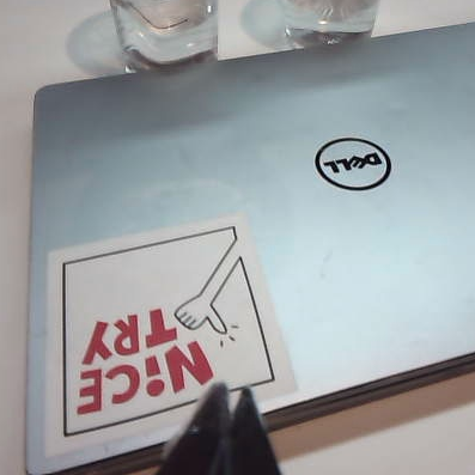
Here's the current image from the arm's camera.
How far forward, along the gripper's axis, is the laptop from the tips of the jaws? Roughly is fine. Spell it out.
fifteen centimetres
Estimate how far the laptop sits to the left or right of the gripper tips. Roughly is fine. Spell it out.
five centimetres right
